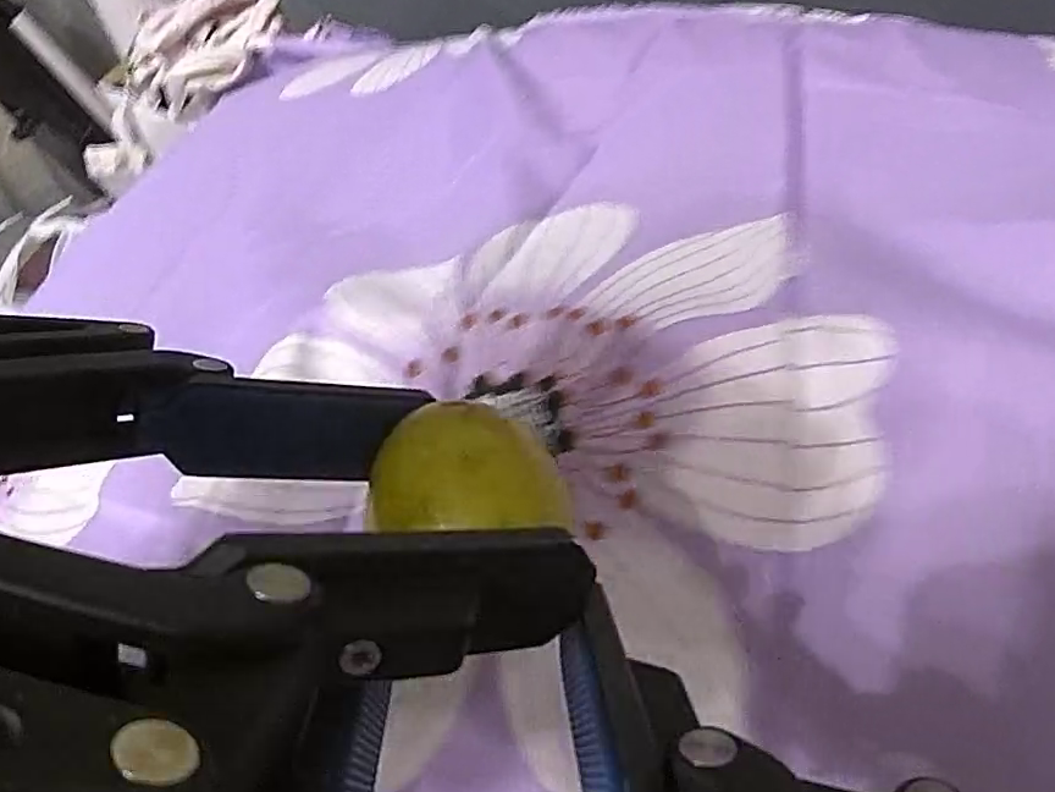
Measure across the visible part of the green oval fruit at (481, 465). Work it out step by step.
Actual span ≈ 3.3 cm
Opposite edges: (373, 467), (555, 464)
Apparent span = √((555 - 373)² + (467 - 464)²) = 182 px
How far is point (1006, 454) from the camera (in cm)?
16.8
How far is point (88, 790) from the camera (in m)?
0.043
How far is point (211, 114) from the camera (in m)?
0.596
